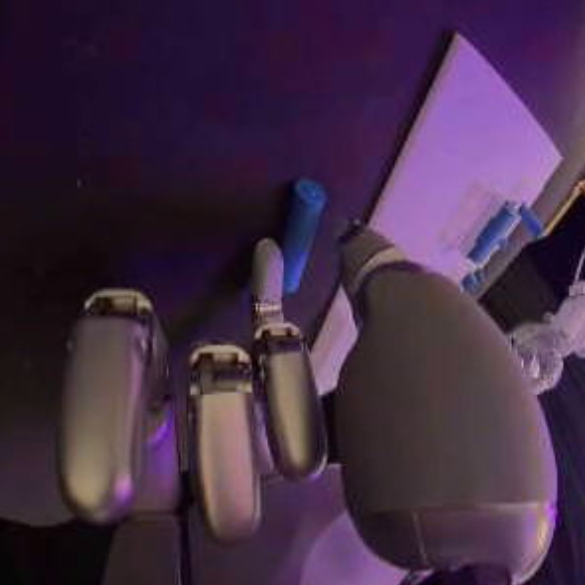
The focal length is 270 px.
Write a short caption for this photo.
Robot hand near blue cylindrical objects

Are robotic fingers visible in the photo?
Yes, they are.

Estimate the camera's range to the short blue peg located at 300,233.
12.1 cm

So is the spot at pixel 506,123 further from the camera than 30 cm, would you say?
No

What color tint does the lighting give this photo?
The lighting gives the dim scene a purple tint.

